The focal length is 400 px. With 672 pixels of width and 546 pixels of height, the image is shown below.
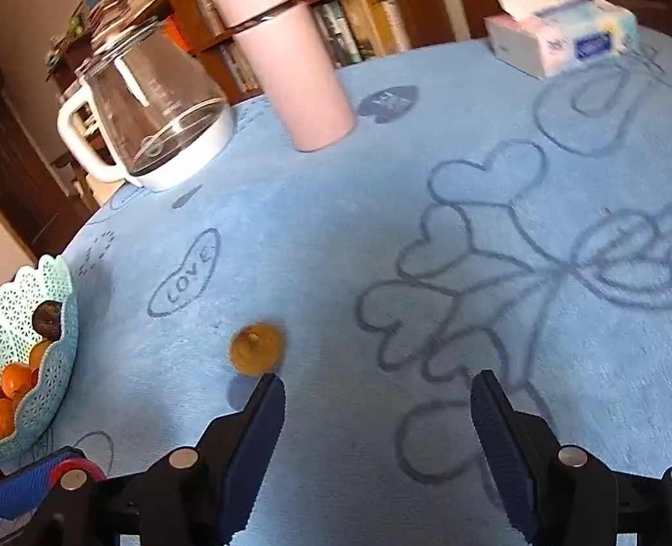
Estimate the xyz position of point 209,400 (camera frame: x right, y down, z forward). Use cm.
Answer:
(-6.8, 6.6, 19.5)

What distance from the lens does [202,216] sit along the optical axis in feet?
1.09

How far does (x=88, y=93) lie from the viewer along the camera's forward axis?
0.37 meters

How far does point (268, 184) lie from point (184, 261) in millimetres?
93

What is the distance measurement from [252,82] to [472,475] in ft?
4.83

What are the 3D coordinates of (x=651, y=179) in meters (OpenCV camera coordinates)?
(0.175, -0.054, 0.167)

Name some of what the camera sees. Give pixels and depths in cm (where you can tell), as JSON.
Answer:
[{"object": "mint lattice fruit basket", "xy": [57, 298]}, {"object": "small tan round fruit", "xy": [256, 348], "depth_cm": 18.3}]

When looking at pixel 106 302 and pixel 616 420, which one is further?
pixel 106 302

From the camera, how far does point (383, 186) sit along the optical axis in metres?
0.26

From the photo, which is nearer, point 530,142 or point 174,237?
point 530,142

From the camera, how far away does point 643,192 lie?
164 millimetres

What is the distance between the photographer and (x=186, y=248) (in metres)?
0.31

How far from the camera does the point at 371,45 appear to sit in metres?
0.97

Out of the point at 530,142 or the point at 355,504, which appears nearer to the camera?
the point at 355,504

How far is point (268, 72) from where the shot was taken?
11.46 inches

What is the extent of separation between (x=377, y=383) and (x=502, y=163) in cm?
15.4

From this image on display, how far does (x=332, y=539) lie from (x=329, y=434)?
0.04m

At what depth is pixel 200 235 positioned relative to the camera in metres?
0.31
